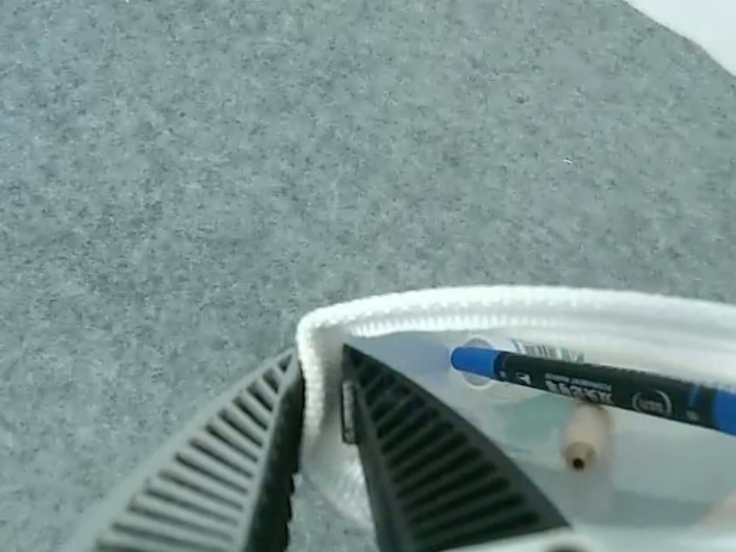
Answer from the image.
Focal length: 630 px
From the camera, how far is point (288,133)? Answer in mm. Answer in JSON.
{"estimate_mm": 332}
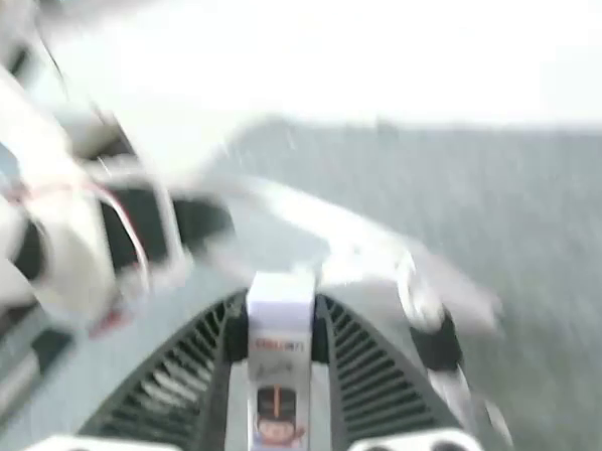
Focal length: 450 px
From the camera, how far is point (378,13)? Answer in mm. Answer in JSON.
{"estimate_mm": 558}
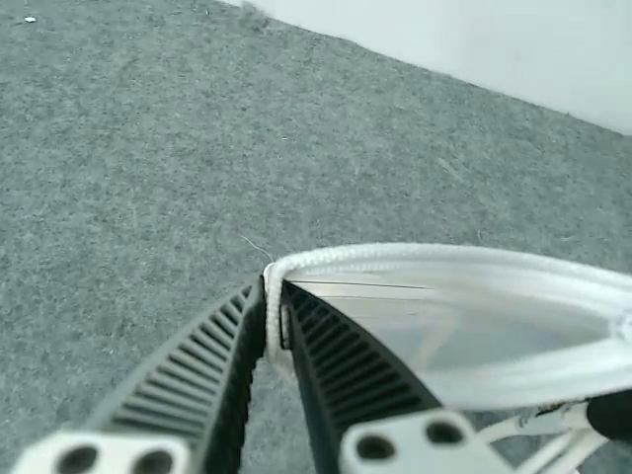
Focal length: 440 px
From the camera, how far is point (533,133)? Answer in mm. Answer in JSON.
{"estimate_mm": 396}
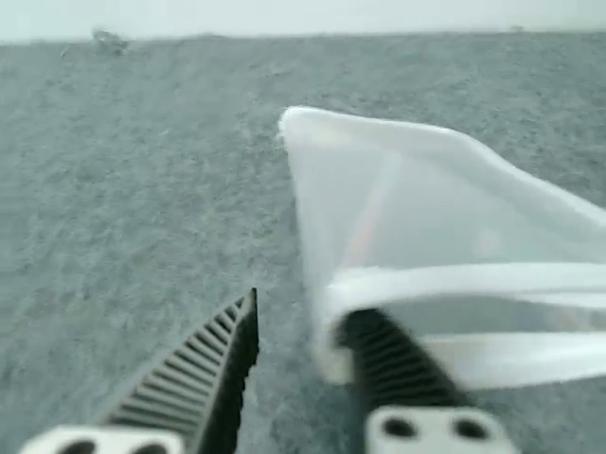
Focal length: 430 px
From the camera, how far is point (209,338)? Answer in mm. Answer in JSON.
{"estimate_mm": 103}
